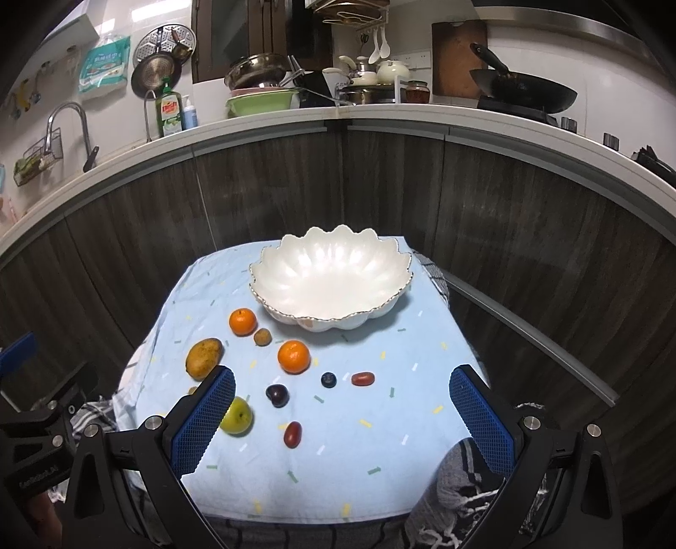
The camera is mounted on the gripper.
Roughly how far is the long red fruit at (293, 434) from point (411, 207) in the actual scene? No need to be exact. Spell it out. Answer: Five hundred fifty-nine millimetres
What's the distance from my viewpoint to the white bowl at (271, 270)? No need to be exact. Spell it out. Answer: Four hundred eighty-five millimetres
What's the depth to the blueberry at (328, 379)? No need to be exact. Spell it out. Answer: Three hundred twenty-six millimetres
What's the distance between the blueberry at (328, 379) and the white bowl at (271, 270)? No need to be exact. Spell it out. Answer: Two hundred fifty-one millimetres
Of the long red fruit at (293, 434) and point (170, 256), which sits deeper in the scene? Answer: Point (170, 256)
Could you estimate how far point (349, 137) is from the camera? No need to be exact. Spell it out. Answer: Six hundred eighty-four millimetres
